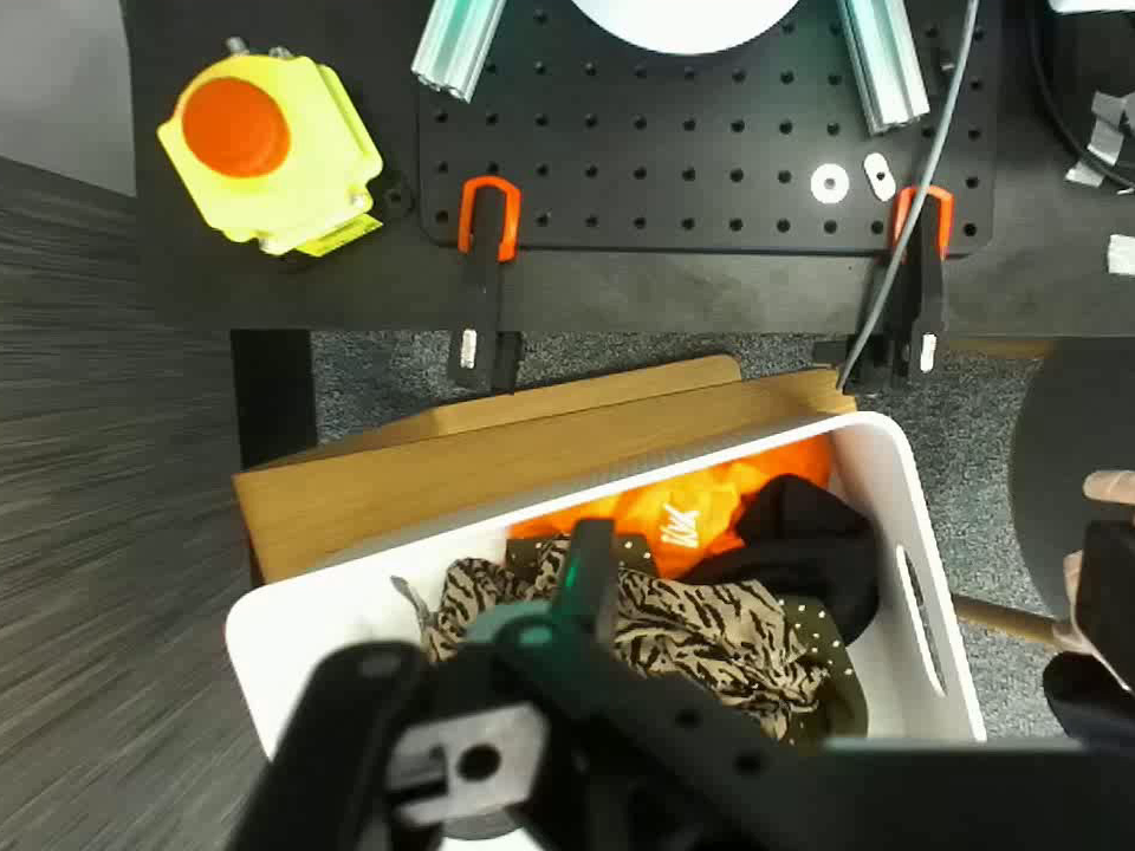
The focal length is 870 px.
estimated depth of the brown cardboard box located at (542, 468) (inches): 23
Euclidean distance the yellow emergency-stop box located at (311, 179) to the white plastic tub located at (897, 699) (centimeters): 51
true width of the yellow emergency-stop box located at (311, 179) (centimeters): 9
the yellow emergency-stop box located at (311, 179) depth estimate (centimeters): 41
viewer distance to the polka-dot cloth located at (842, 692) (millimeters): 564
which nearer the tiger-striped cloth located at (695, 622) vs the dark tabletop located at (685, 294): dark tabletop
